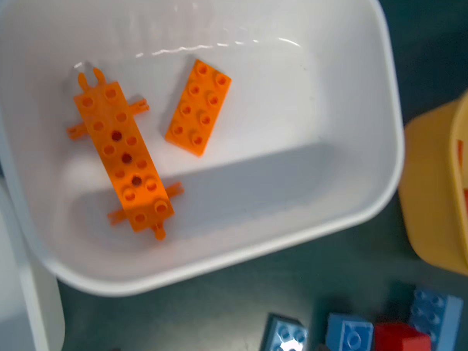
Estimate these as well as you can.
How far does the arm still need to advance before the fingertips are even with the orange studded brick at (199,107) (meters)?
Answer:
Close to 0.143 m.
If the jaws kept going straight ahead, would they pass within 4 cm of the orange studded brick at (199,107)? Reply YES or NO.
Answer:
NO
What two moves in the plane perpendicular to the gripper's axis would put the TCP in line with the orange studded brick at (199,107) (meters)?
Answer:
Shift 0.014 m left and 0.057 m up.
